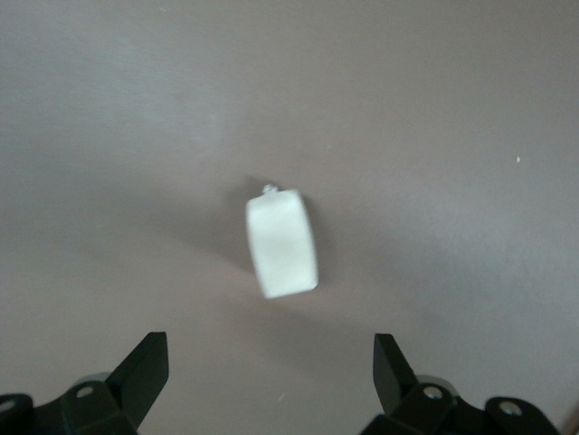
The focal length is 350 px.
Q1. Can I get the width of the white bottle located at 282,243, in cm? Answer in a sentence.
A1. In reality, the white bottle located at 282,243 is 4 cm wide.

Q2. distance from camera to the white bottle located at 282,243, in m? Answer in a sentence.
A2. Seen from the camera, the white bottle located at 282,243 lies at a depth of 0.22 m.

